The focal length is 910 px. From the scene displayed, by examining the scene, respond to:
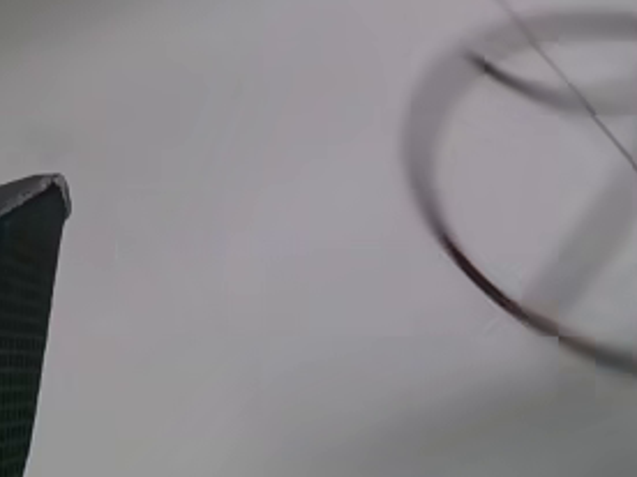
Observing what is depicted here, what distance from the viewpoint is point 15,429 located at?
84 mm

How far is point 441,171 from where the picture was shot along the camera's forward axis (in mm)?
312

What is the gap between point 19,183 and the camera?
93 millimetres

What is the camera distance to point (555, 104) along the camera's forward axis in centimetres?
33.2

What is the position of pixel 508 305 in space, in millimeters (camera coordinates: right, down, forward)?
(56, 19, 279)

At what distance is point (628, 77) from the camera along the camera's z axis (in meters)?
0.34

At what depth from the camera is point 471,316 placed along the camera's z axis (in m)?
0.28

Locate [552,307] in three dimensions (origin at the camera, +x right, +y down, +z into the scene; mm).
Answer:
(69, 20, 279)

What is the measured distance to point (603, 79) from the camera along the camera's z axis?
34.1cm

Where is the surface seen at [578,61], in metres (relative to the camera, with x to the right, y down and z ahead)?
(0.098, -0.068, 0.347)

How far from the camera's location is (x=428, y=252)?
0.953 feet

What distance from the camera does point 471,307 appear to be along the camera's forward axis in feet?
0.91
